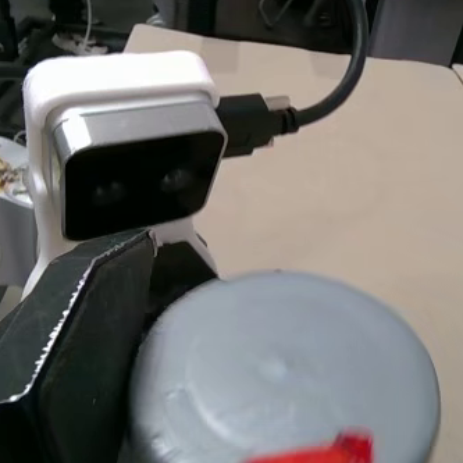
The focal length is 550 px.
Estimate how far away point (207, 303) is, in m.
0.089
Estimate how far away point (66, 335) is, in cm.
6.3
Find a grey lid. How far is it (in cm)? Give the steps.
Pixel: (270, 362)
Edge pixels: (141, 350), (436, 425)
Size in pixels = sqrt((436 - 141)^2 + (425 - 350)^2) = 304 px
Physical size ≈ 4.4 cm
Depth = focal length * physical size / size in pixels = 550 * 4.4 / 304 = 8.0 cm
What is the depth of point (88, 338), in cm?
6.7
